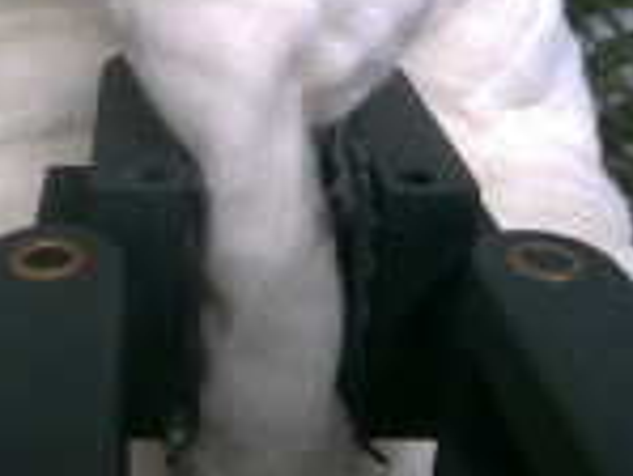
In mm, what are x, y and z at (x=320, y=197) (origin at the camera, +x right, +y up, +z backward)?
(0, 4, -95)

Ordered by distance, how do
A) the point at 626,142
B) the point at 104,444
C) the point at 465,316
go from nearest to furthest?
the point at 104,444 → the point at 465,316 → the point at 626,142

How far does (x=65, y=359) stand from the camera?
2.54 inches

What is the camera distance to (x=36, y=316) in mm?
69

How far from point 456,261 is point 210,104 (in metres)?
0.03

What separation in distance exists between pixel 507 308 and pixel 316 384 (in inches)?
1.06

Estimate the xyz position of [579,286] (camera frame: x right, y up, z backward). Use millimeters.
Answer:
(21, -4, -78)

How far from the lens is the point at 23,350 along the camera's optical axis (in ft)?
0.21

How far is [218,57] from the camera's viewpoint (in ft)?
0.29

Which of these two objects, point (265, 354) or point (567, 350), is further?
point (265, 354)

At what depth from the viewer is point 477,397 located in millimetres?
82

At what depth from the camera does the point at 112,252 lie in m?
0.08

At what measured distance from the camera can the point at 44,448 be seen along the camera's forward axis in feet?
0.19

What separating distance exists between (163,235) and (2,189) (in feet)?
0.13

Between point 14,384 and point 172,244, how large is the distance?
0.97 inches

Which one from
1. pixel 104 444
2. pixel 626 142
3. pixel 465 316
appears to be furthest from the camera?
pixel 626 142

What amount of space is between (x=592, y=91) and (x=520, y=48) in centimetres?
10.0

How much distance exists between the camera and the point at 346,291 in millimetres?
95

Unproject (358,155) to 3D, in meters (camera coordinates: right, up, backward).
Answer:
(0.004, 0.008, -0.093)

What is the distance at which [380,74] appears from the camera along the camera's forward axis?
0.327 ft

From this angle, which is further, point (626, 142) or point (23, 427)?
point (626, 142)
